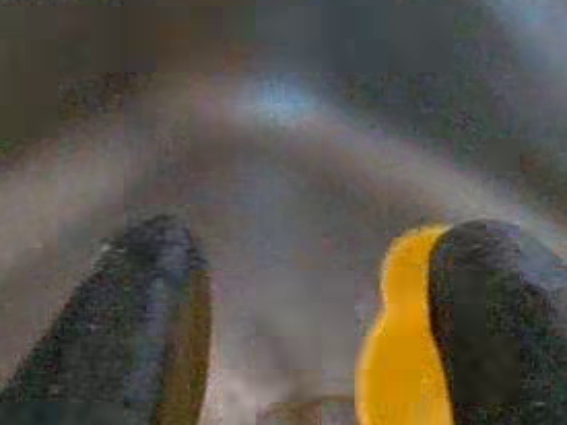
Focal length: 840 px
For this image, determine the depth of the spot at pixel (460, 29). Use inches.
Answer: about 12.3 inches
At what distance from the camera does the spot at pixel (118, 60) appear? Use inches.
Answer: about 14.1 inches
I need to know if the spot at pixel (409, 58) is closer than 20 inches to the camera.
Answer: yep
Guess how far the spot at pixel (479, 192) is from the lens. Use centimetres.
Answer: about 34.3 centimetres
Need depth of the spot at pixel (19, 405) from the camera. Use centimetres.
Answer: about 6.5 centimetres
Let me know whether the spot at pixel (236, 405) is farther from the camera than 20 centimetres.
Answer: yep
